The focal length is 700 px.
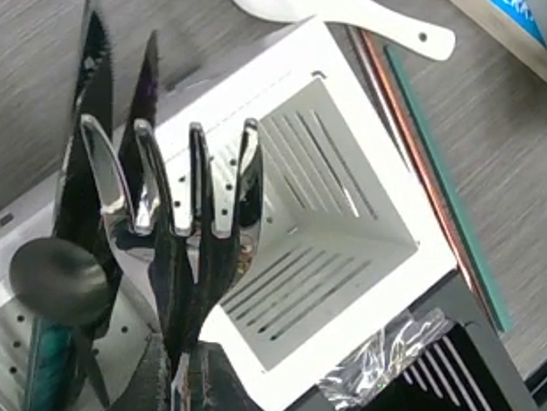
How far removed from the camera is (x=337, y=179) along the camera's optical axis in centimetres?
27.8

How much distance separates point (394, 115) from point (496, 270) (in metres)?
0.119

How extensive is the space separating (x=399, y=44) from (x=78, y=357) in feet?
0.828

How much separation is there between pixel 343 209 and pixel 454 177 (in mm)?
150

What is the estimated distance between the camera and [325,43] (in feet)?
0.790

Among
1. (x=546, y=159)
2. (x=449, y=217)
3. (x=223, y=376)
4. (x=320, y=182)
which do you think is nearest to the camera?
(x=223, y=376)

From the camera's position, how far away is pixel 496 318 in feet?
1.429

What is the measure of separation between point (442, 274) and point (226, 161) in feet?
0.316

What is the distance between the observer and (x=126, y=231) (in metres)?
0.135

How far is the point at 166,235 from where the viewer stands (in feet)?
0.410

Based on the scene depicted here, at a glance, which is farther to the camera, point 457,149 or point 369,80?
point 457,149

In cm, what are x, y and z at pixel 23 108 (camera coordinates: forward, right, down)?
(32.5, -11.9, -4.6)

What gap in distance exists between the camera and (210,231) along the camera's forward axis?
4.78 inches

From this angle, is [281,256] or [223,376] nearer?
[223,376]

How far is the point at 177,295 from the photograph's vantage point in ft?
0.415

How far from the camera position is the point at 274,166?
327 mm

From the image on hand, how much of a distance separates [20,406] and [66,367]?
5.7 centimetres

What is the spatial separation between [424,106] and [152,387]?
0.332 meters

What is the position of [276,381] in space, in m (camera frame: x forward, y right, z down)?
(0.239, 0.001, 0.062)

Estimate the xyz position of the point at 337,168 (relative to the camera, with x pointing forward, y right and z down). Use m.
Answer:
(0.273, 0.024, -0.014)

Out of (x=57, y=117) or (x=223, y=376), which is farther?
(x=57, y=117)

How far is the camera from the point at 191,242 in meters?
0.124

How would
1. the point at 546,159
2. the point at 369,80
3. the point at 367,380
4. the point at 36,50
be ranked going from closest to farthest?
the point at 367,380 → the point at 36,50 → the point at 369,80 → the point at 546,159
